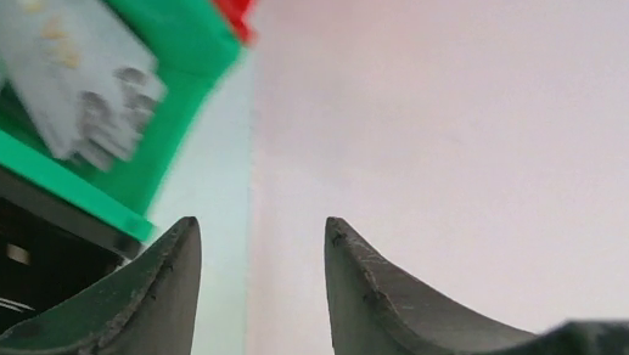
The real-world distance between point 540,309 and point 478,192 is approximately 9 centimetres.
The photo places point 72,69 at a depth of 25 centimetres.
distance from point 436,35 to point 163,298 is roughly 31 centimetres
The camera sees point 436,35 at a depth of 36 centimetres.
Relative to the camera, point 587,248 sits at a depth of 34 centimetres.
The nearer to the camera, of point 416,304 and point 540,309, is point 416,304.
